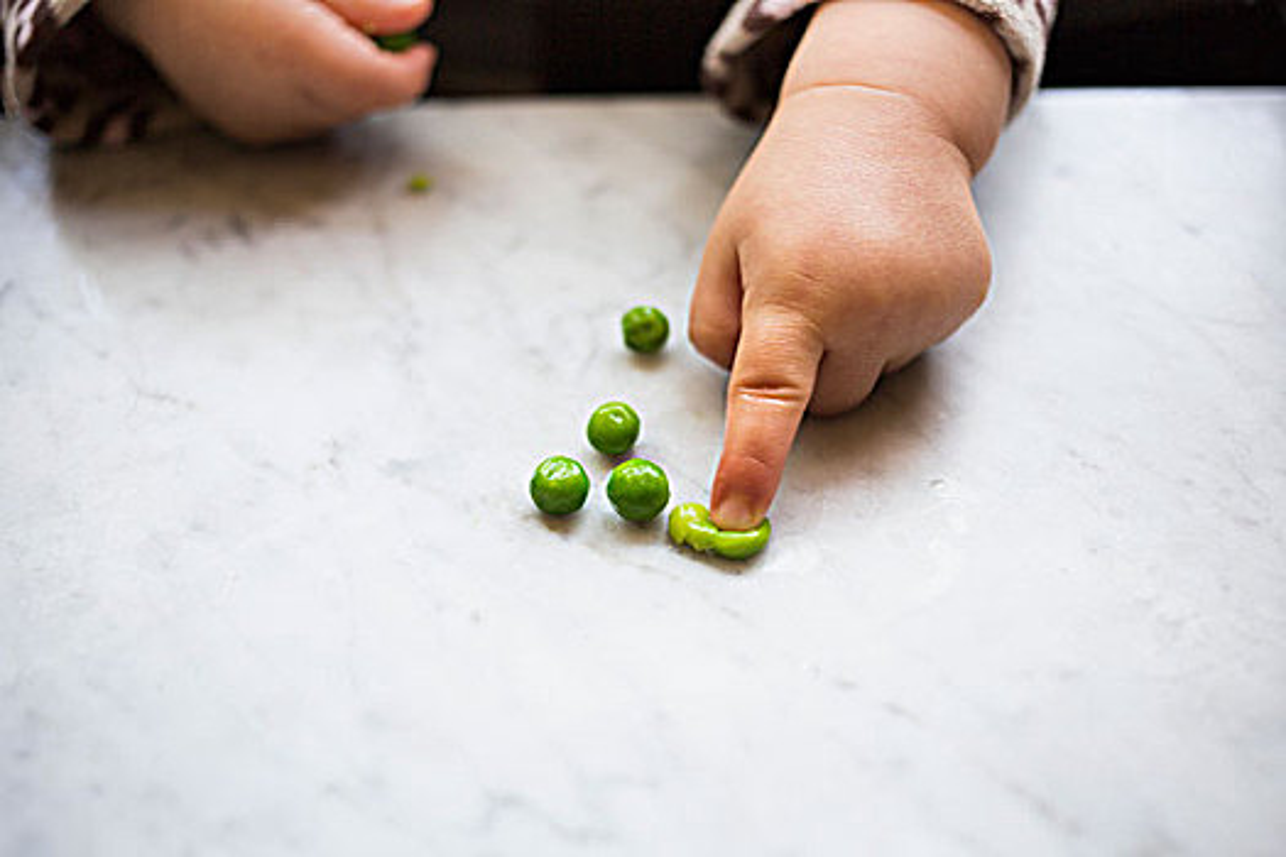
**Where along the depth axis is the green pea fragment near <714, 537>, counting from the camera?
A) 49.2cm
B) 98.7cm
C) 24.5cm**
C)

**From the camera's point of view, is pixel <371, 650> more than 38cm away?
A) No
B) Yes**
A)

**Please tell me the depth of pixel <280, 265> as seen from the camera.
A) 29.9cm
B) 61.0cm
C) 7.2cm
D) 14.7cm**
A)

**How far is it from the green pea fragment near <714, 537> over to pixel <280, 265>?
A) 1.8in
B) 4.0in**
B)

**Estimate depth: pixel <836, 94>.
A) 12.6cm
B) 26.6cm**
B)

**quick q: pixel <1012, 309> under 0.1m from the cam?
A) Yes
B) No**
B)

